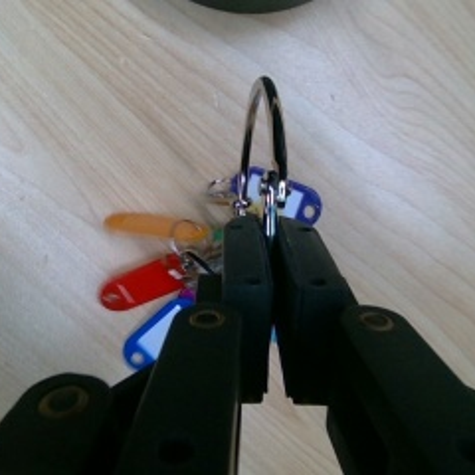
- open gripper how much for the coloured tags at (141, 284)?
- 1.7 cm.
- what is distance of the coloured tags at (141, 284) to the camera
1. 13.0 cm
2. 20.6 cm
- 2
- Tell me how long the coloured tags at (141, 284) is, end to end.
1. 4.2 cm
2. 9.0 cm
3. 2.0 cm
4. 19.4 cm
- 1
